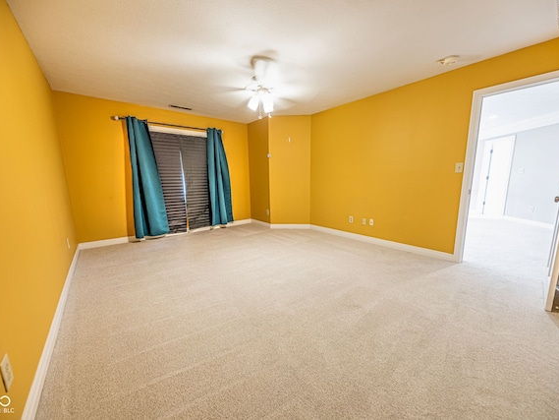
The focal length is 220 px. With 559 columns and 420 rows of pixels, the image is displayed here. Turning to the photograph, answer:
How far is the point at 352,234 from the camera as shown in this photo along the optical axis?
4086 mm

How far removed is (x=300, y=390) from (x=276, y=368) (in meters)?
0.20

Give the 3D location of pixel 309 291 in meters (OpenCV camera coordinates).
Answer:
(0.32, 0.83, 2.26)

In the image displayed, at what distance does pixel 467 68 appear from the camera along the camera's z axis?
2554 mm

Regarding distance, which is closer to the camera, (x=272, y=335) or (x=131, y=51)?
(x=272, y=335)

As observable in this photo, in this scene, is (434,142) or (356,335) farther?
(434,142)

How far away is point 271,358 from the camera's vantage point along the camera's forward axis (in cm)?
145

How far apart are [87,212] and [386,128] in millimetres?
4927

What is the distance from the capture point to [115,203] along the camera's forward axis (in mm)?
3969

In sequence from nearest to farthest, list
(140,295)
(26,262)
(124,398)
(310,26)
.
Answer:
(124,398) → (26,262) → (310,26) → (140,295)

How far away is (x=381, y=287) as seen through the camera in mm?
2294

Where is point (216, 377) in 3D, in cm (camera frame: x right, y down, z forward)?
(-36, 98, 133)

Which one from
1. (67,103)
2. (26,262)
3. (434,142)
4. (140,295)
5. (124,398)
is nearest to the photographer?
(124,398)

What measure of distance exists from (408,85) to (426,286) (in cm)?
270

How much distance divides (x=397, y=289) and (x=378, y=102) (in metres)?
2.79

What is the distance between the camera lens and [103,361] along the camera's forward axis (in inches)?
58.7

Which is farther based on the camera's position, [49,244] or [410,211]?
[410,211]

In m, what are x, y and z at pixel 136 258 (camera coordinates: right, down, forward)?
(-2.06, 0.70, 3.33)

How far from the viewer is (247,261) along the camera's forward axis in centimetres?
314

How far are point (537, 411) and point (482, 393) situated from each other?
21cm

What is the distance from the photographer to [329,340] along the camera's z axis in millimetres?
1579

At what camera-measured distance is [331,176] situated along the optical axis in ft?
14.3

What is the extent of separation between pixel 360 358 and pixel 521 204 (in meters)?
6.67
